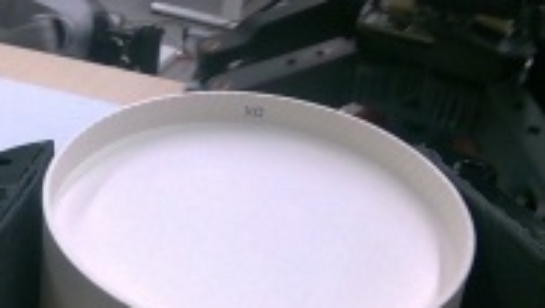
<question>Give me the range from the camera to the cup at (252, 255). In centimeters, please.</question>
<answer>7.1 cm</answer>
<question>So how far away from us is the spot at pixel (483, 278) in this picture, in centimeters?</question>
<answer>8.4 cm</answer>
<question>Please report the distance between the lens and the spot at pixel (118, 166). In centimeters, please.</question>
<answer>7.9 cm</answer>
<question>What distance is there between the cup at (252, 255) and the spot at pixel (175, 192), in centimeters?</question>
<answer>1.3 cm</answer>
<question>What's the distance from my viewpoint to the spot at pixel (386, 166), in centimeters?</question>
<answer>8.6 cm</answer>
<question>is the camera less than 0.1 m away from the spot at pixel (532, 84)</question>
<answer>no</answer>
